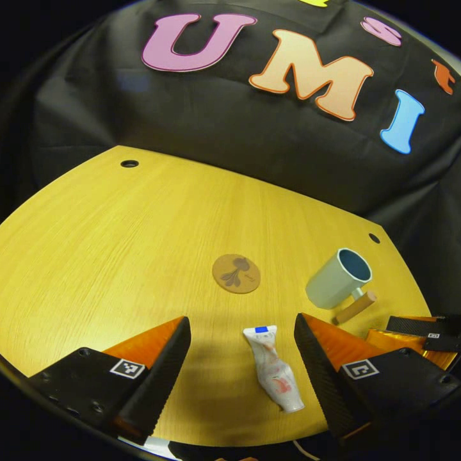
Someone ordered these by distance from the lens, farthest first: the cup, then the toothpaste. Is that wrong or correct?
correct
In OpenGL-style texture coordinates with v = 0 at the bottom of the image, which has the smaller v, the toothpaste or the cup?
the toothpaste
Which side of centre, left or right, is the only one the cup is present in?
right
